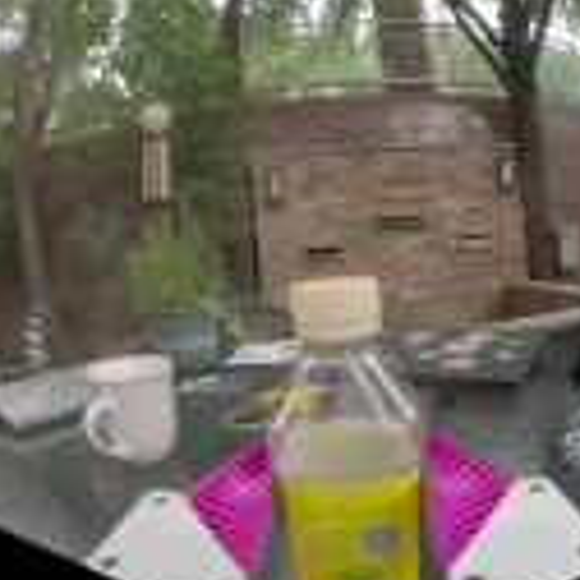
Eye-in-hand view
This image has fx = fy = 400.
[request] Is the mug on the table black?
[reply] No, it is white.
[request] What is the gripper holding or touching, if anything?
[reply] It is holding a clear plastic bottle with a yellow label and a cream cap.
[request] Who's closer to the camera, point (163,204) or the brick wall at (384,209)?
[reply] point (163,204)
[request] What's the distance to the white mug at (131,411) from the camera position in metres?
[reply] 0.33
[request] I need the actual distance from point (568,241) to the white mug at (131,411), not the on-screen one. Give it in metres.
[reply] 4.43
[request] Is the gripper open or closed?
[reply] It is partly open, with its pink fingers on either side of a bottle.
